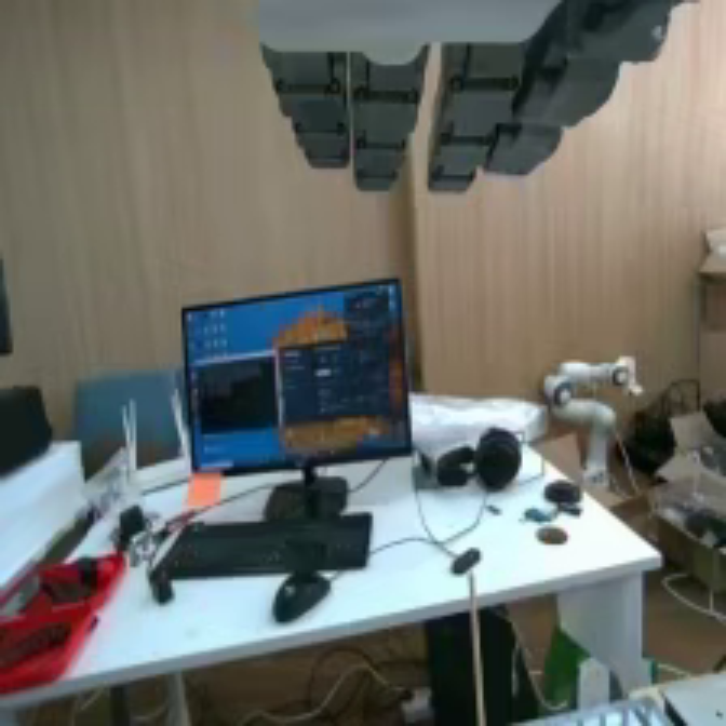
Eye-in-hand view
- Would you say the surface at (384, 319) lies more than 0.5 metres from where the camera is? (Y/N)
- Y
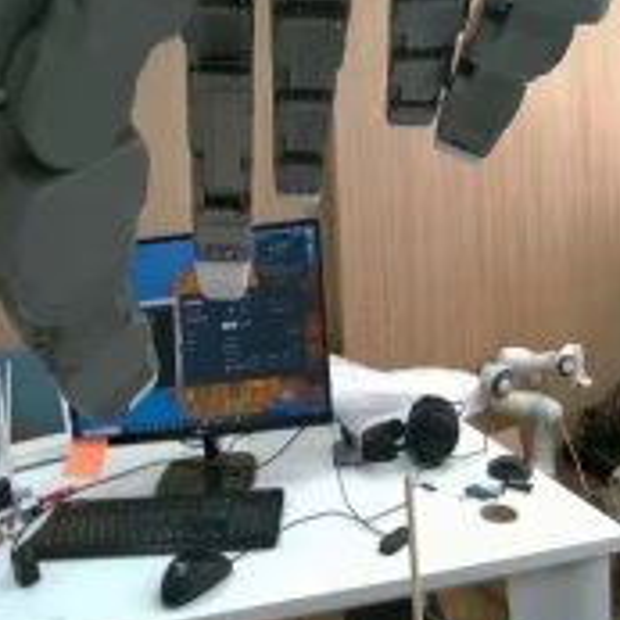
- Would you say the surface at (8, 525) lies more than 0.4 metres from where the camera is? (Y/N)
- Y
